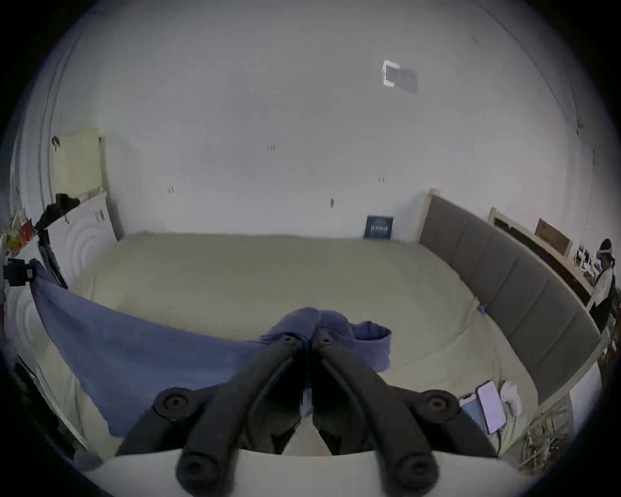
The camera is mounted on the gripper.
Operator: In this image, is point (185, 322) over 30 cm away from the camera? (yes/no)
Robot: yes
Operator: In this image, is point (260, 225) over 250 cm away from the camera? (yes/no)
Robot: no
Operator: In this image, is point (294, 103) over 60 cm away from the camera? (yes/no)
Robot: yes
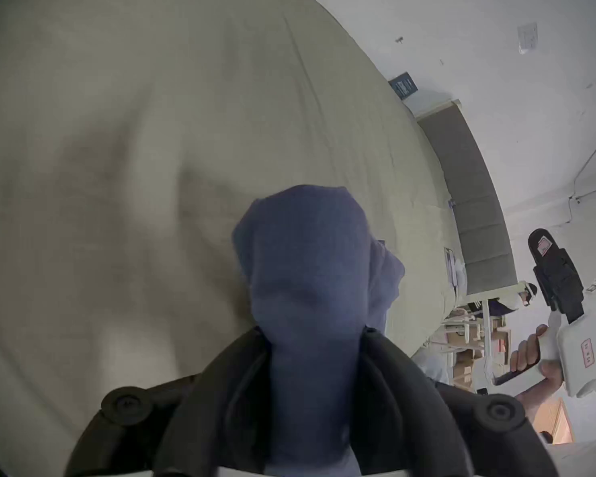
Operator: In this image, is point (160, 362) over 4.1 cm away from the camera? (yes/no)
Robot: yes
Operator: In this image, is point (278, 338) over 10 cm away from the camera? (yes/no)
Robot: no
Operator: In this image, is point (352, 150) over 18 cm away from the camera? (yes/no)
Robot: yes
